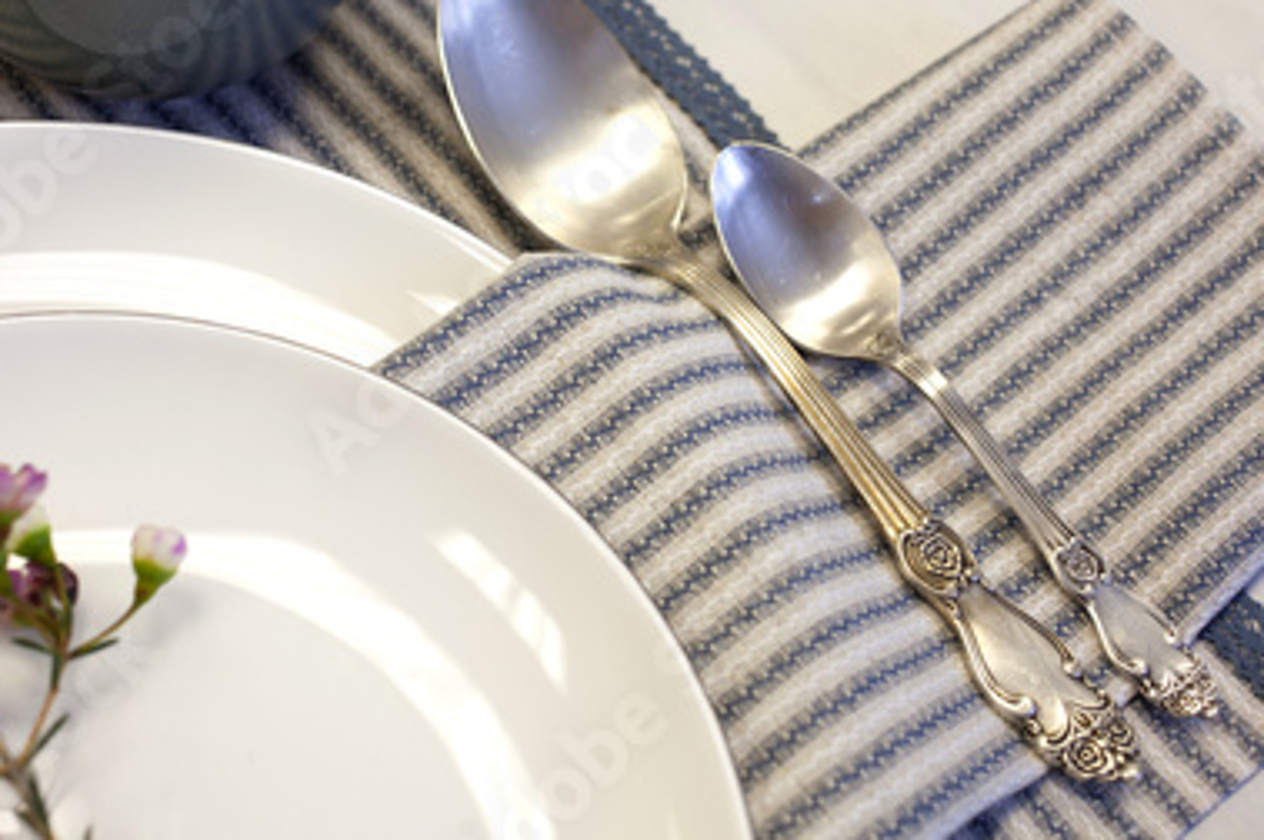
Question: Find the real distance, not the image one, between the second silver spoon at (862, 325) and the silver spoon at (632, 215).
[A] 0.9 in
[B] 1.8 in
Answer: [B] 1.8 in

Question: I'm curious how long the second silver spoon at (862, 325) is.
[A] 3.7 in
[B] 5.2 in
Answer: [B] 5.2 in

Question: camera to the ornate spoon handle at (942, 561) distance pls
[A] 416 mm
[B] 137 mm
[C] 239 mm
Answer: [A] 416 mm

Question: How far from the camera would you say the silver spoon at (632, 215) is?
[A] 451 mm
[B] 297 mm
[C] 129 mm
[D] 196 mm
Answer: [A] 451 mm

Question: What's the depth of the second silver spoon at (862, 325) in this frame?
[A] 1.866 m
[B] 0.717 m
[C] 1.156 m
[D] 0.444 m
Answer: [D] 0.444 m

